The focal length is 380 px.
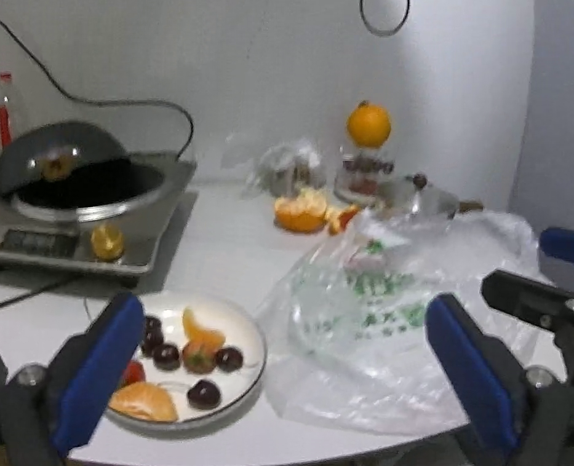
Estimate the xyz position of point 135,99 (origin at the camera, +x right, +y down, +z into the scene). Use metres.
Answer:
(-0.344, -0.296, 0.762)

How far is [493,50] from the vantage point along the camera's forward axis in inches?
33.12

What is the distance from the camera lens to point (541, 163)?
2.276ft

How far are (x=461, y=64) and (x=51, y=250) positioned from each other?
990 mm

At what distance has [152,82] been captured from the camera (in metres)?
0.753

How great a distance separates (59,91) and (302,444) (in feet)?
2.781

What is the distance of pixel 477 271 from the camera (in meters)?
0.469

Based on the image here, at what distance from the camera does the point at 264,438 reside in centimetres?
29.1

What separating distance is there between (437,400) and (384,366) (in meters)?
0.070

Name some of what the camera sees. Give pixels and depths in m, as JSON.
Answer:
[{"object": "plate", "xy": [251, 372], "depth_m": 0.342}, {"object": "plastic bag", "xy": [365, 352], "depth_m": 0.397}, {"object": "white table", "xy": [223, 444], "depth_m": 0.280}, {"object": "chopstick", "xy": [19, 299], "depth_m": 0.404}, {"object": "cooker", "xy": [69, 239], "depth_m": 0.424}, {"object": "peeled orange", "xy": [301, 214], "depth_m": 0.634}]

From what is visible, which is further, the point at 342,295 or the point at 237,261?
the point at 237,261

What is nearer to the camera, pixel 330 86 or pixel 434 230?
pixel 434 230

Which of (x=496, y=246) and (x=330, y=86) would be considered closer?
(x=496, y=246)

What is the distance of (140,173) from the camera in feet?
2.043

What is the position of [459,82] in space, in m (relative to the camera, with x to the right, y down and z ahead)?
(0.460, -0.390, 0.867)

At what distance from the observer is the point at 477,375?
8.1cm

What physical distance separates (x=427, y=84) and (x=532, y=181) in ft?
1.181

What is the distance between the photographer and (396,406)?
1.070 ft
